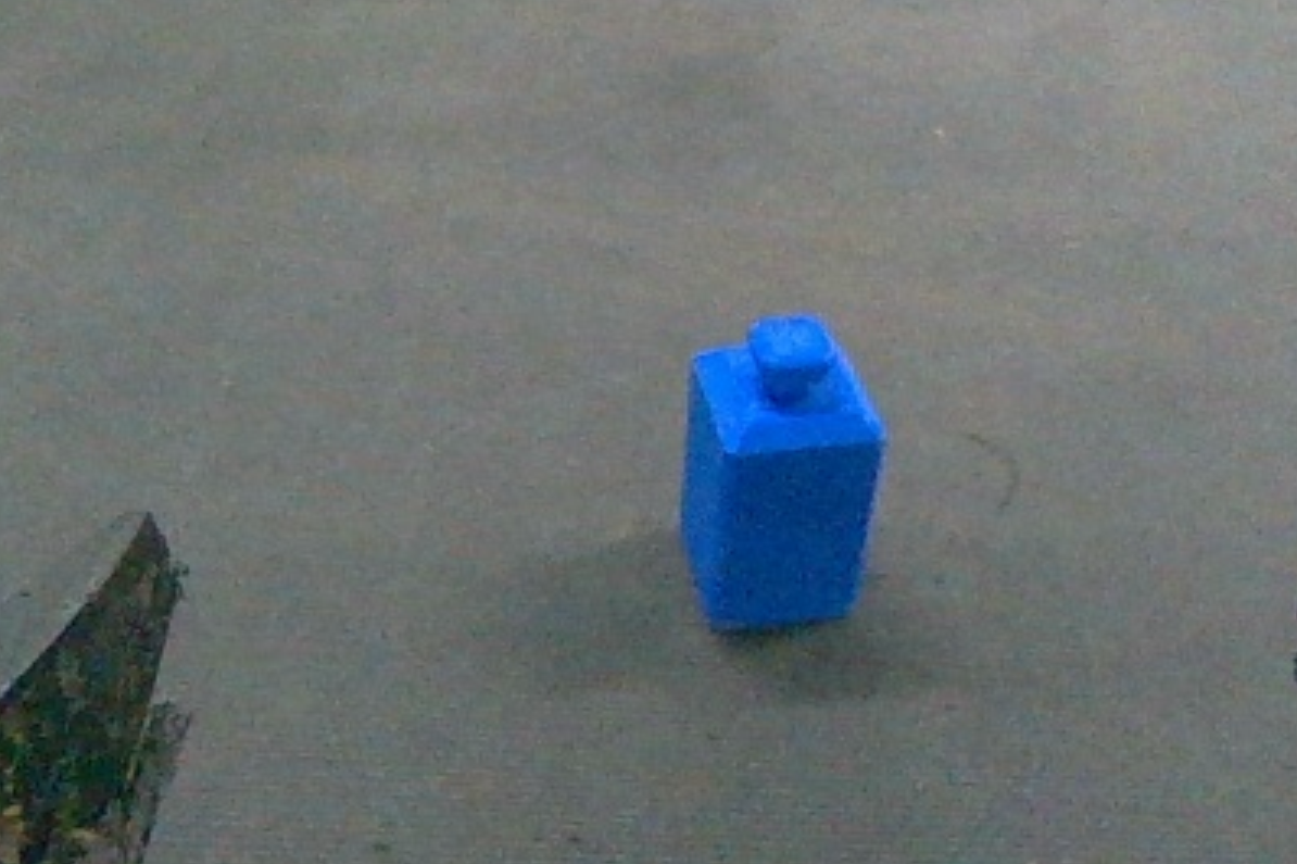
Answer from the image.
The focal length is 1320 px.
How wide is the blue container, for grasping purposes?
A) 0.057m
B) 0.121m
A
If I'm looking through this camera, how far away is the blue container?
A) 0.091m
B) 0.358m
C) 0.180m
B
